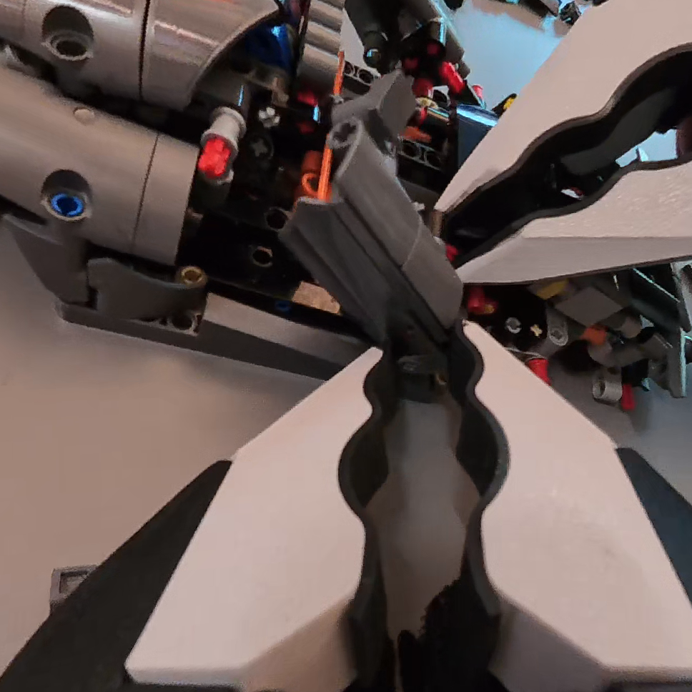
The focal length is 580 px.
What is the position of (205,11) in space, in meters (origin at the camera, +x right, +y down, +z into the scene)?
(-0.024, -0.060, 0.116)

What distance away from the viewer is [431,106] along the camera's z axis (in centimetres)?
17.3

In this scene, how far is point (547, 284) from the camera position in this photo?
158 mm

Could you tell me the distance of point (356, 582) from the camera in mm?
71

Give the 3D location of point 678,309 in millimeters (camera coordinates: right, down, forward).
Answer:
(107, -12, 172)

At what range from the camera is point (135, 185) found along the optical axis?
4.63 inches

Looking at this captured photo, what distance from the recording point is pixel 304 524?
8.0cm

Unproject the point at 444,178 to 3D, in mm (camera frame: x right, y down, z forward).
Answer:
(30, -48, 170)

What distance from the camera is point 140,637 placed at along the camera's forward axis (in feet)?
0.221

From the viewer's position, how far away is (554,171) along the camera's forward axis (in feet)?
0.547

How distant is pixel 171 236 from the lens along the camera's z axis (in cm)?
12.2

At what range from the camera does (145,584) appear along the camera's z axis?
0.074m
